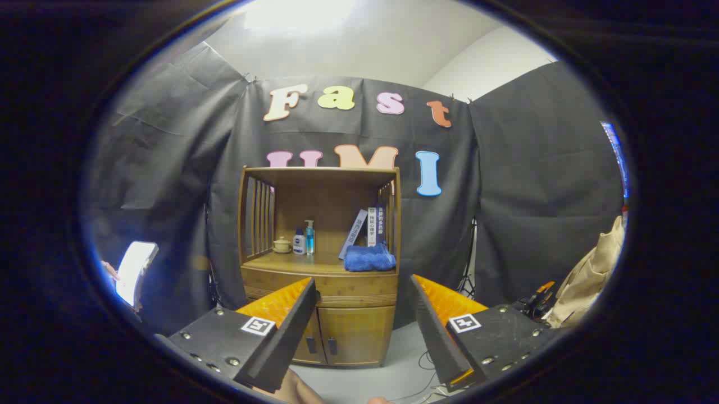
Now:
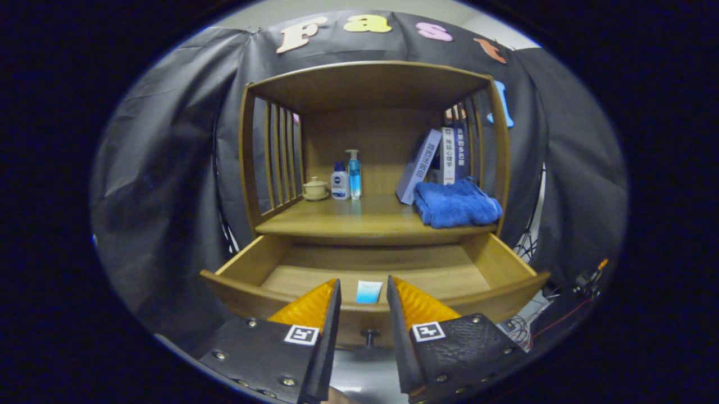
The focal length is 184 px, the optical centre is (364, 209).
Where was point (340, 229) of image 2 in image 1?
[295, 271]
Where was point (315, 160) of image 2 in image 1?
[283, 224]
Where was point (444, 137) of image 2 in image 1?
[369, 215]
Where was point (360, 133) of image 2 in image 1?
[316, 204]
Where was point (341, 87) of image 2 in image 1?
[304, 177]
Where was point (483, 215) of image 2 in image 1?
[381, 264]
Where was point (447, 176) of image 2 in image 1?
[370, 241]
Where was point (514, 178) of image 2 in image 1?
[440, 236]
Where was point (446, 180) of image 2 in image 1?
[369, 244]
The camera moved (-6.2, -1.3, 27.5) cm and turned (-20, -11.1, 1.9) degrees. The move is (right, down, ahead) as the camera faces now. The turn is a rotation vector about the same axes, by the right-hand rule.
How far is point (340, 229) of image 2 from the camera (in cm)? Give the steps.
Same point in image 1: (295, 271)
Lens distortion: too large to triangulate
Estimated depth: about 35.6 cm
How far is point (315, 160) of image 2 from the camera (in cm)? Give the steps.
Same point in image 1: (283, 224)
Lens distortion: too large to triangulate
Estimated depth: about 67.1 cm
